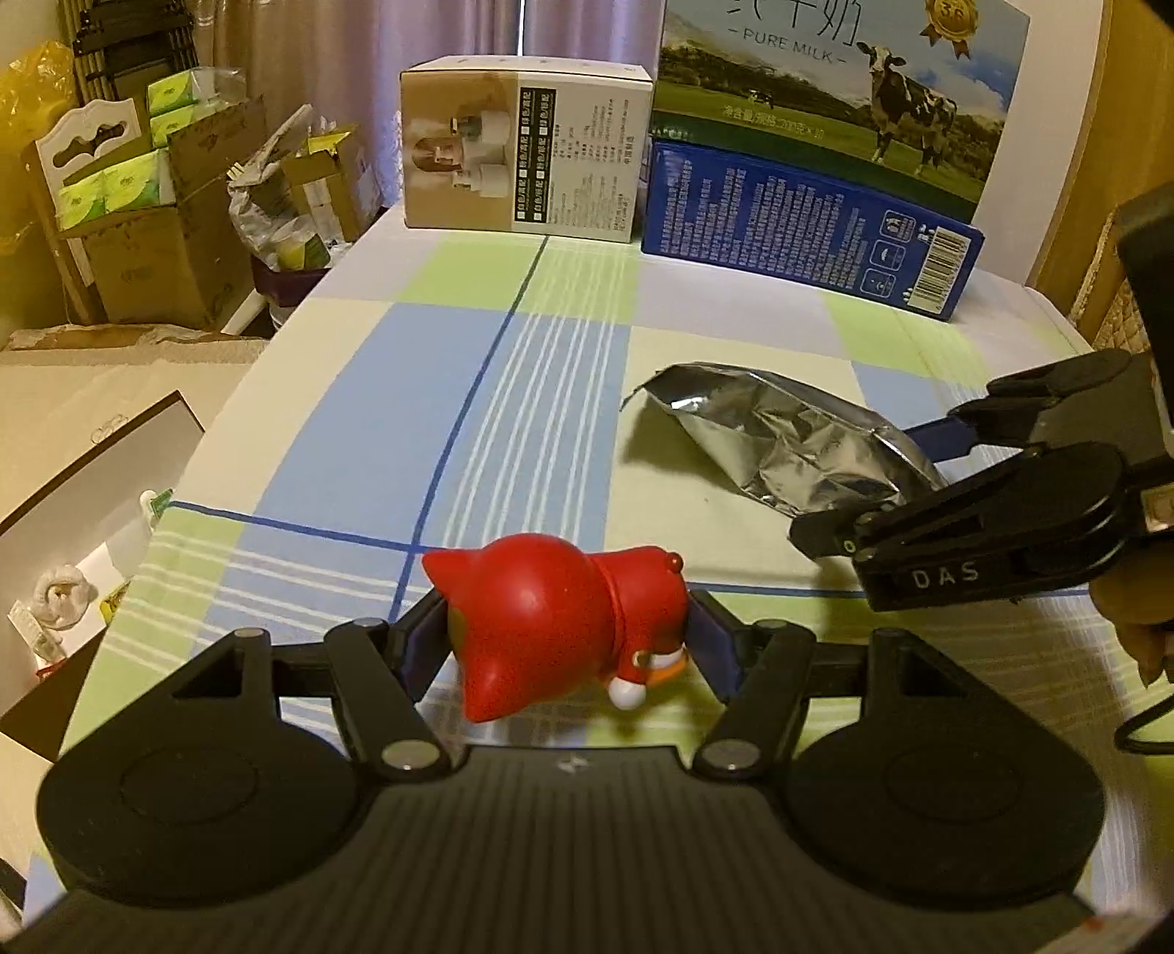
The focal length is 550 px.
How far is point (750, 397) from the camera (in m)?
0.21
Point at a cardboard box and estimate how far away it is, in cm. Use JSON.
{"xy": [511, 144], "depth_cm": 34.2}
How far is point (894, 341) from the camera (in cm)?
34.2
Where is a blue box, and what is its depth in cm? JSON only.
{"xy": [719, 207], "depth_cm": 35.4}
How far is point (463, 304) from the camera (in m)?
0.32
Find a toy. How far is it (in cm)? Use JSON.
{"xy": [544, 617], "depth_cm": 12.0}
